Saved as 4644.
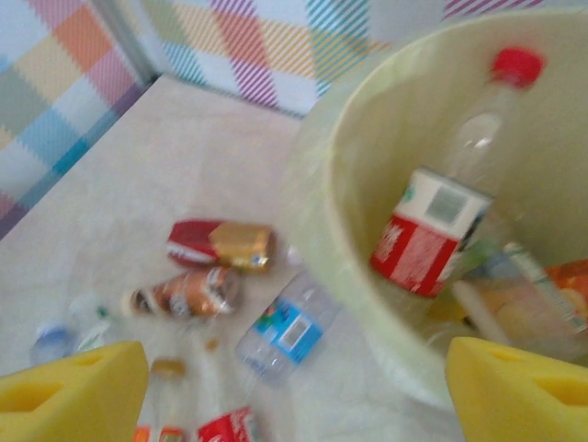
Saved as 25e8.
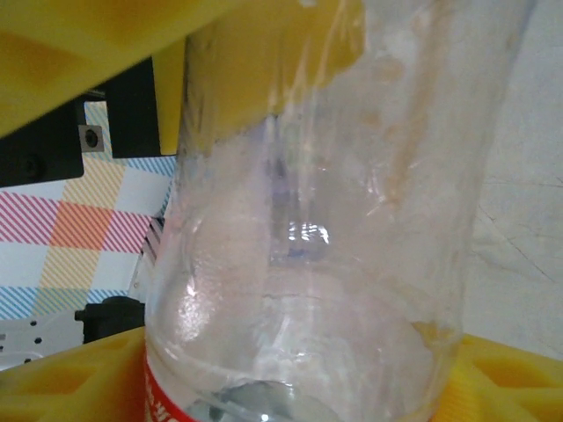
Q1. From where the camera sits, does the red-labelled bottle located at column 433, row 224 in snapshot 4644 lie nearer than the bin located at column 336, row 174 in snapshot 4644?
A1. no

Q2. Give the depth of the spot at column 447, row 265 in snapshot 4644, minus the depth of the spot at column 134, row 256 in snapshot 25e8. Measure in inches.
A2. -16.6 inches

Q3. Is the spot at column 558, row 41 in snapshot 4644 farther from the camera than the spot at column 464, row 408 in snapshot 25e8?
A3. yes

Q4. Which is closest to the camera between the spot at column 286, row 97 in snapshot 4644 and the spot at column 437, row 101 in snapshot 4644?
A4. the spot at column 437, row 101 in snapshot 4644

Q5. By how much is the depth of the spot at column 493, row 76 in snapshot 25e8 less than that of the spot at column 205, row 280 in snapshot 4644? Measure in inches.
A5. 8.9 inches

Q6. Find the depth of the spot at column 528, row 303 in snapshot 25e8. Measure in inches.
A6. 7.4 inches

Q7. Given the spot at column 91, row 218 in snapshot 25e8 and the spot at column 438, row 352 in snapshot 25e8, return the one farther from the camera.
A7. the spot at column 91, row 218 in snapshot 25e8

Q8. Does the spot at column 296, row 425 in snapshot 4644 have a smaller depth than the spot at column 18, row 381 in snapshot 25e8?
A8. no

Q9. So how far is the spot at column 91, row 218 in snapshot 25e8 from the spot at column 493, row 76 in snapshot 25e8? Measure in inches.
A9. 25.0 inches

